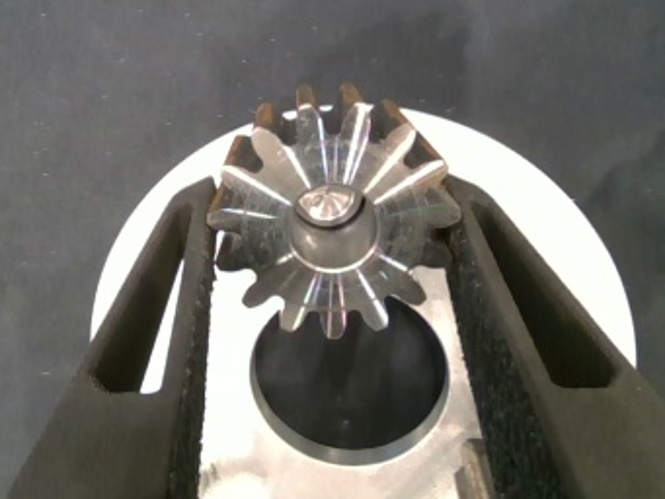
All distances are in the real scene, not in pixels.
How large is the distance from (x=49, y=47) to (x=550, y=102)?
12.4cm

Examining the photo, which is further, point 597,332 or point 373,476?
point 373,476

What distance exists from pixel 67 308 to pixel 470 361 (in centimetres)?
11.7

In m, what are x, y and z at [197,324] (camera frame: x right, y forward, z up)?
(-0.019, 0.088, -0.011)

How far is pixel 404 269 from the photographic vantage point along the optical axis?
110mm

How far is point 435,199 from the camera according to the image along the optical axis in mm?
108

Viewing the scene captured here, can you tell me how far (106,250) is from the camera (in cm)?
16.7

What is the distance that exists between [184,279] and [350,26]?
0.084m

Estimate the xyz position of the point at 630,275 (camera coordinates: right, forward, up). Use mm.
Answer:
(72, 162, -6)

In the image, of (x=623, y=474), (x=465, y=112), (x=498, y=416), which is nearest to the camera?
(x=623, y=474)

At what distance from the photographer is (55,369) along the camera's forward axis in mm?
177

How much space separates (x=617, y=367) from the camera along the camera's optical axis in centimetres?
8.3

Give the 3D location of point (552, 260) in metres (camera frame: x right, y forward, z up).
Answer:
(0.051, 0.154, -0.002)

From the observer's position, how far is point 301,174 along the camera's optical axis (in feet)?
0.344

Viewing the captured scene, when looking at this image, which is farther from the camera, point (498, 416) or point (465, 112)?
point (465, 112)

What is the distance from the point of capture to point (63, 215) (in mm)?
165

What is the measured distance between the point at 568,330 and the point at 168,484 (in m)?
0.057

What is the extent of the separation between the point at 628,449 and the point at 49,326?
0.151 metres

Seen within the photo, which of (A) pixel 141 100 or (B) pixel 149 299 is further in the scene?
(A) pixel 141 100

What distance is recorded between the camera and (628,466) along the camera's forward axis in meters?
0.072

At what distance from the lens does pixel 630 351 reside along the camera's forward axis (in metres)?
0.160

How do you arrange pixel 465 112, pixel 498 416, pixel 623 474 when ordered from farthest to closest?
pixel 465 112
pixel 498 416
pixel 623 474

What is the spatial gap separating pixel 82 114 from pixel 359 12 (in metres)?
0.074
